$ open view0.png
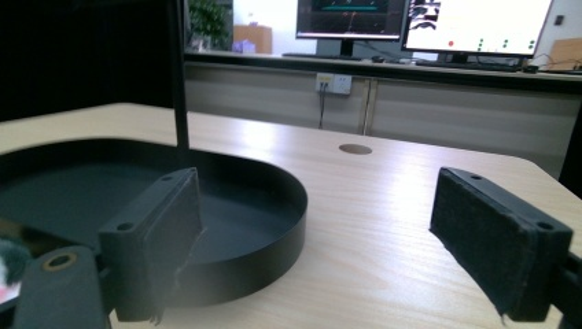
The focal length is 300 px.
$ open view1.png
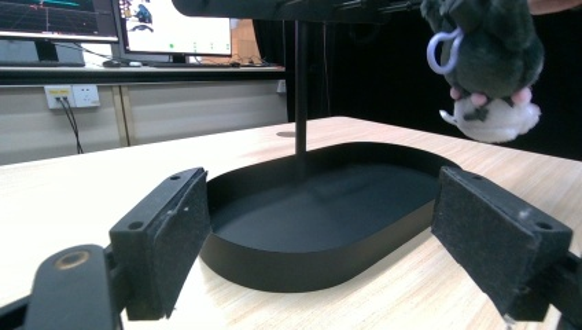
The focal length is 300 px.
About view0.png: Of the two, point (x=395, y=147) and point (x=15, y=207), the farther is point (x=395, y=147).
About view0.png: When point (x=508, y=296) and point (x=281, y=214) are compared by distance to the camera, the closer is point (x=508, y=296).
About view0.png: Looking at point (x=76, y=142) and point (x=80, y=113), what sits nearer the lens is point (x=76, y=142).
